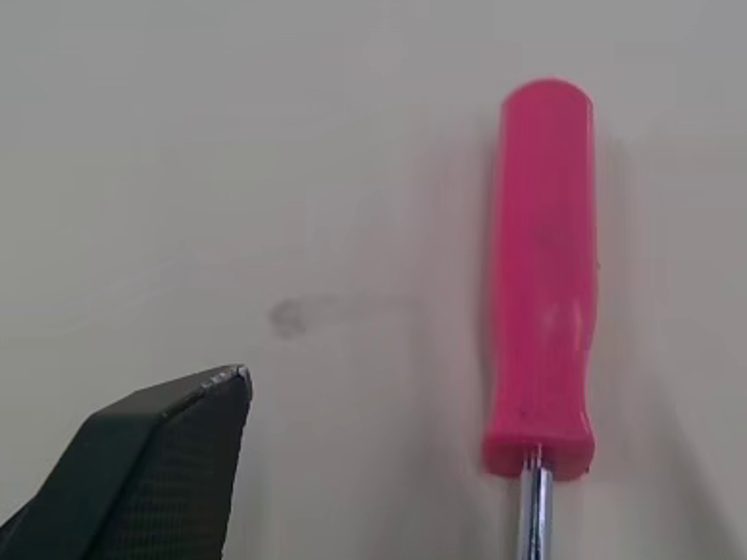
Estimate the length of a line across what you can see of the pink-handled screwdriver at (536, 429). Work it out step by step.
True size ≈ 1.7 cm
Opposite edges: (486, 429), (590, 430)
Apparent size = √((590 − 486)² + (430 − 429)²) = 104 px
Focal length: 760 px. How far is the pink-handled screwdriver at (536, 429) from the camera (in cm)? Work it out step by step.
Distance = focal length × true size ÷ apparent size = 760 × 1.7 ÷ 104 = 12.4 cm
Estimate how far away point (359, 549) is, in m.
0.123
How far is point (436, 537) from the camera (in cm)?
12.5
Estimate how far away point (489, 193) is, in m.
0.172
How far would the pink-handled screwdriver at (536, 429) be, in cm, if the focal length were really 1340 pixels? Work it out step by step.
Distance = focal length × true size ÷ apparent size = 1340 × 1.7 ÷ 104 = 21.9 cm
